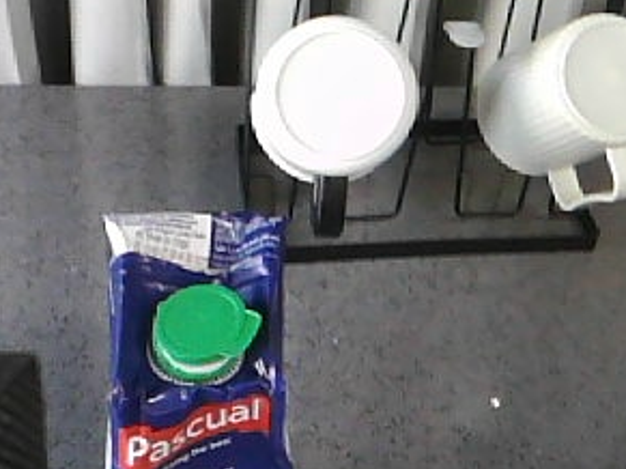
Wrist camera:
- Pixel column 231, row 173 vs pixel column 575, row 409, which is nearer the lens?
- pixel column 575, row 409
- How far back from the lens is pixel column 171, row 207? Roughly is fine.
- 689 mm
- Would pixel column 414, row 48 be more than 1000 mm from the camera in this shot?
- no
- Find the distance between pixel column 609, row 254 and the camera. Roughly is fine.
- 684 mm
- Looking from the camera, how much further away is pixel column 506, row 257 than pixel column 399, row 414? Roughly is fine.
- 95 mm
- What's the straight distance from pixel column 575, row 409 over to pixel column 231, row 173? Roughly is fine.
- 275 mm
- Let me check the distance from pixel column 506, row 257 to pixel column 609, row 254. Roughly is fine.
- 70 mm
